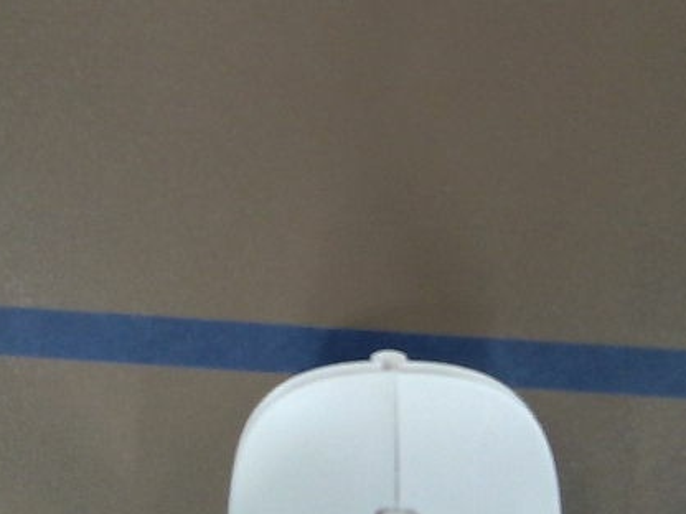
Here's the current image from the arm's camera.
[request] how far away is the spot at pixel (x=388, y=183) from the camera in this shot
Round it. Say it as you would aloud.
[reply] fourteen centimetres
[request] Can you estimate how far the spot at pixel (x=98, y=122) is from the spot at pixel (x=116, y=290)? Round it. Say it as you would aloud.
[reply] three centimetres
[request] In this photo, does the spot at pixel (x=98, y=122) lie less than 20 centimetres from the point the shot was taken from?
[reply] yes
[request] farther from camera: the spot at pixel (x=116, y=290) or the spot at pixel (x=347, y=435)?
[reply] the spot at pixel (x=116, y=290)
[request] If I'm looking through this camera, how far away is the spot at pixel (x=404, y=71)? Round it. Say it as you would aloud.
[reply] thirteen centimetres
